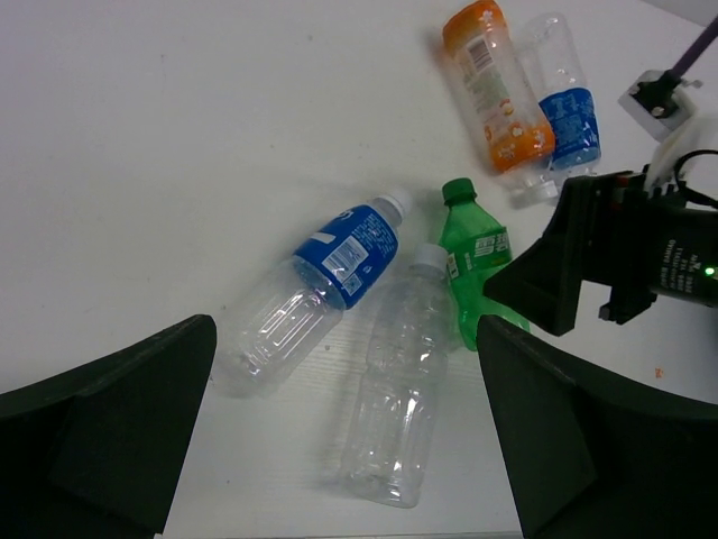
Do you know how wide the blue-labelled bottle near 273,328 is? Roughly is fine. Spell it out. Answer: Three inches
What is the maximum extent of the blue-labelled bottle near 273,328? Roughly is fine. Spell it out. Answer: Nine inches
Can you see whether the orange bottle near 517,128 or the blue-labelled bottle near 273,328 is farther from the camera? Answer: The orange bottle
